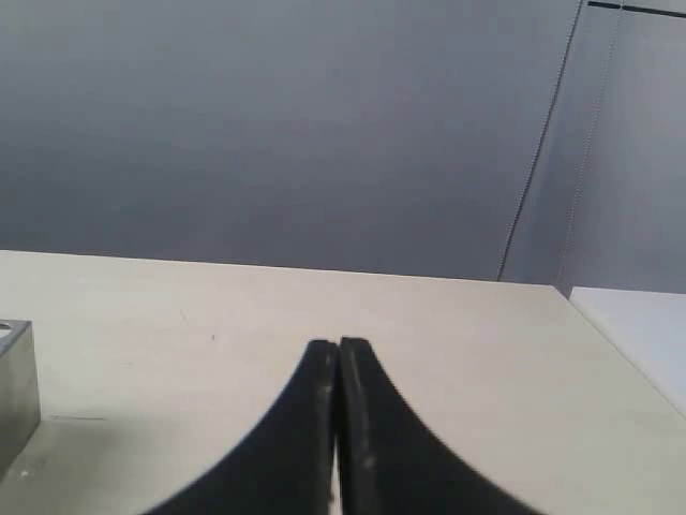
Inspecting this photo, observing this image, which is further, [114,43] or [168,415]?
[114,43]

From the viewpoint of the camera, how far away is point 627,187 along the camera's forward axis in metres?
0.91

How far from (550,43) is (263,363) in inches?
27.88

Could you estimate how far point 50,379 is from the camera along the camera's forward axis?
1.488 ft

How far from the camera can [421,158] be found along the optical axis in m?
0.93

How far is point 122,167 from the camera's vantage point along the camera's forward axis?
2.968ft

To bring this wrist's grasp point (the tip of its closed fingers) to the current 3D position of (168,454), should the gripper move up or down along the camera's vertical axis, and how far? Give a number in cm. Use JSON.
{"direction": "down", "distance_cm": 12.9}

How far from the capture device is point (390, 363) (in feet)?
1.72

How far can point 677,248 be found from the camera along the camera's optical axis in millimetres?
854

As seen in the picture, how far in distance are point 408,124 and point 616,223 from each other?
1.326 ft

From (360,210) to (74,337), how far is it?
551 millimetres

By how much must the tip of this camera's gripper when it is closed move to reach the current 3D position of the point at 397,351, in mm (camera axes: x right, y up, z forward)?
(58, -88, 425)

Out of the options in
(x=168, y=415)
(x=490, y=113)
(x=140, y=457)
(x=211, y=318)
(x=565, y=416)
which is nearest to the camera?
(x=140, y=457)

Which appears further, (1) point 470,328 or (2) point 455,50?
(2) point 455,50

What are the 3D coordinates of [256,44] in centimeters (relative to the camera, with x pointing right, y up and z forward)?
(-13.5, 30.3, 84.6)

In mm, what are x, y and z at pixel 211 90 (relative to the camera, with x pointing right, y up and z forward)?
(-212, 236, 866)

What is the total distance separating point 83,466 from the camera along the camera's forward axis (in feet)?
1.22

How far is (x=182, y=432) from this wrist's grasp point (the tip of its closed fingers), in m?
0.34

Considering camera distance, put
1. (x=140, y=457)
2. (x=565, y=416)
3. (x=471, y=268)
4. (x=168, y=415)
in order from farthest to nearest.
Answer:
(x=471, y=268) → (x=565, y=416) → (x=168, y=415) → (x=140, y=457)

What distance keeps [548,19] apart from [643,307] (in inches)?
18.75

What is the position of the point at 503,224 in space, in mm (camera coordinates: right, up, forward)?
(302, 19, 987)

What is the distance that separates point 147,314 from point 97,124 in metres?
0.46

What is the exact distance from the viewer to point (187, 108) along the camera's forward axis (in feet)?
2.87

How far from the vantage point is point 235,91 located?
2.852 ft

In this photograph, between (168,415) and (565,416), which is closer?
(168,415)

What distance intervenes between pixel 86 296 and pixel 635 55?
87.7cm

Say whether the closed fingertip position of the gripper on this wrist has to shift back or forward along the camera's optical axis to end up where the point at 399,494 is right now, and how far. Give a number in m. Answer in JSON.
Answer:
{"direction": "back", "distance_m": 0.058}
